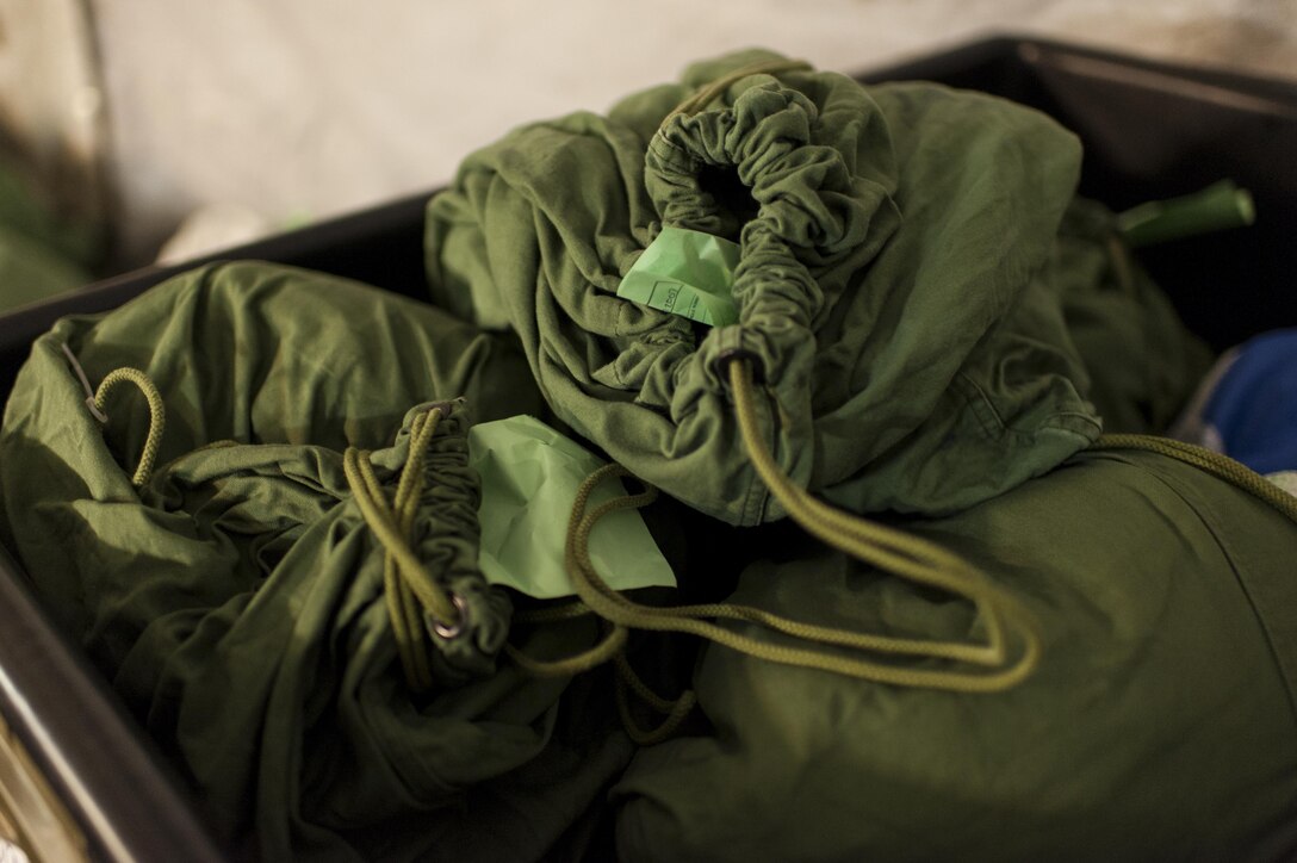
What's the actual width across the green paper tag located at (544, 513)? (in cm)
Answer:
7.0 centimetres.
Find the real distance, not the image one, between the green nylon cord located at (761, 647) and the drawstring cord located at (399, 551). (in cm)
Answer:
14.7 centimetres.
